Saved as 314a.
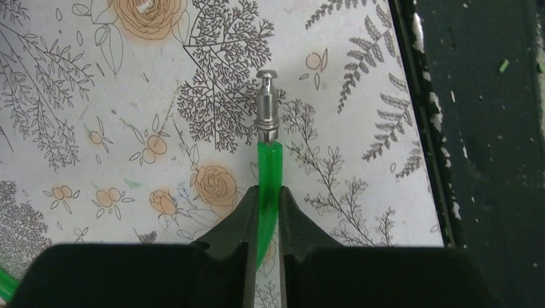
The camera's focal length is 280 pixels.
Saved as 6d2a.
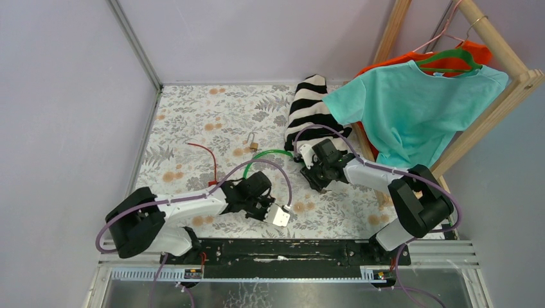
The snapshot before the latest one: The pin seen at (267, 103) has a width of 11 mm.
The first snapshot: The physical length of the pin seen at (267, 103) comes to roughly 36 mm.
